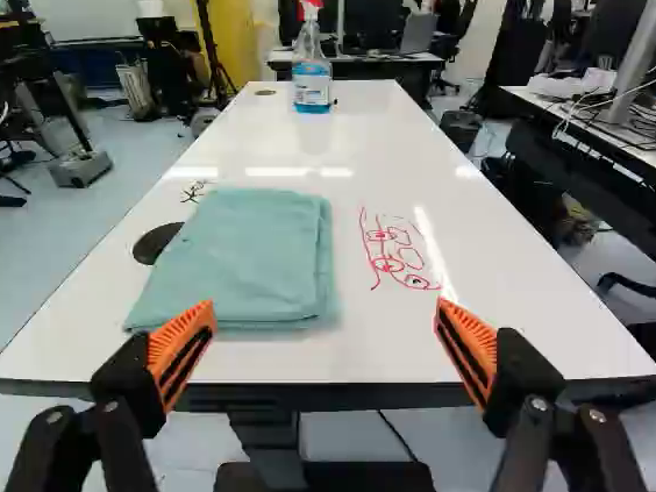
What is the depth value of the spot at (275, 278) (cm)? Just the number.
27
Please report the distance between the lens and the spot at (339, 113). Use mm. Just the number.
760
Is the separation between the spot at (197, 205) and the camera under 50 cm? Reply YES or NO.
YES
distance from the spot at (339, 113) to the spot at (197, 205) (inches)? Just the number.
21
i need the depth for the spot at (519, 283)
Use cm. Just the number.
29
